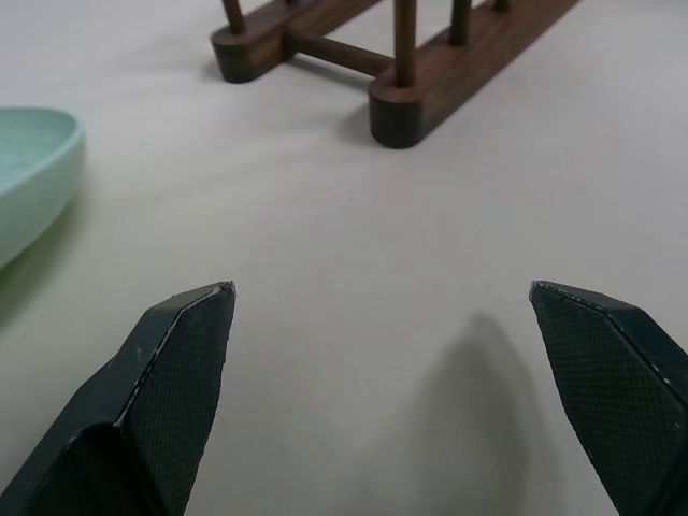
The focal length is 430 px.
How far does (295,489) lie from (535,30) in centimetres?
23.2

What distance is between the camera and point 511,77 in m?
0.197

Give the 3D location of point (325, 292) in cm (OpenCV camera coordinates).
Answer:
(-0.6, 0.9, 12.5)

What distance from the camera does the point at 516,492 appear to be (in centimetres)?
8.7

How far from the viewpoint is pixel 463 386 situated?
0.104 meters

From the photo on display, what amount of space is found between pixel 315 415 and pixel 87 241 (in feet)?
0.342

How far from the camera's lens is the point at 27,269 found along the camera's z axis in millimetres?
141

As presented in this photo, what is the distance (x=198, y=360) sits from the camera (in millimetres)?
78

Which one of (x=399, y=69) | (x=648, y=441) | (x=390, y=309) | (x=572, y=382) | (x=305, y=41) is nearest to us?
(x=648, y=441)

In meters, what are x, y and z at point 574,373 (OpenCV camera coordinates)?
(0.045, 0.022, 0.082)

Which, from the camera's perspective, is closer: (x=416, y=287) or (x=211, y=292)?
(x=211, y=292)

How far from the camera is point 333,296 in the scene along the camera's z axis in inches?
4.88

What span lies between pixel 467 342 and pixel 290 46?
0.187 meters

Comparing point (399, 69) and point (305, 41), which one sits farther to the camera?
point (305, 41)

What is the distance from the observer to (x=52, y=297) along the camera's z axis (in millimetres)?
132

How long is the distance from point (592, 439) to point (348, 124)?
148 mm

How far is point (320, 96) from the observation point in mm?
202
